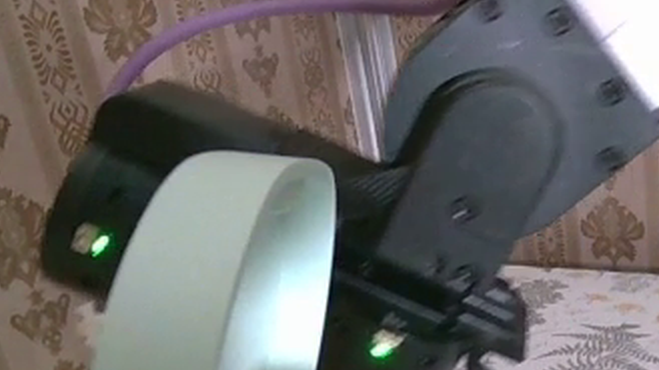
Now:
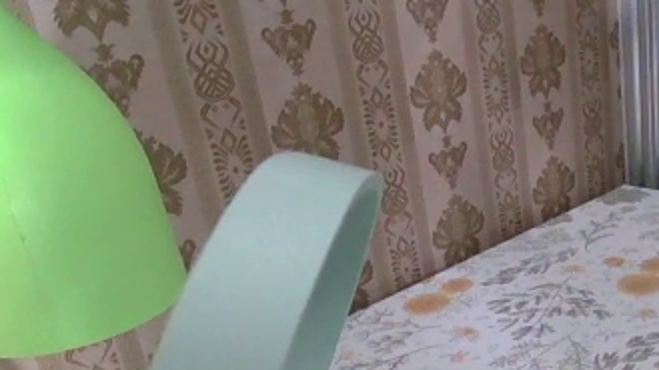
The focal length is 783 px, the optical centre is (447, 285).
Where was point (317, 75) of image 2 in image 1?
[17, 175]
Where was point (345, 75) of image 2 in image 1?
[52, 173]
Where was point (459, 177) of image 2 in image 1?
hidden
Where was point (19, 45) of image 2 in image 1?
out of view
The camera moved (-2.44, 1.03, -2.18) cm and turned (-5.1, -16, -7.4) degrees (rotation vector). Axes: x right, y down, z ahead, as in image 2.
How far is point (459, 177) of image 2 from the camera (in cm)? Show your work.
In image 1: hidden, so can't triangulate
Depth ≈ 75.1 cm
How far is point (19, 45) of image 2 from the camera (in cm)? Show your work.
In image 1: out of view, so can't triangulate
Depth ≈ 25.6 cm
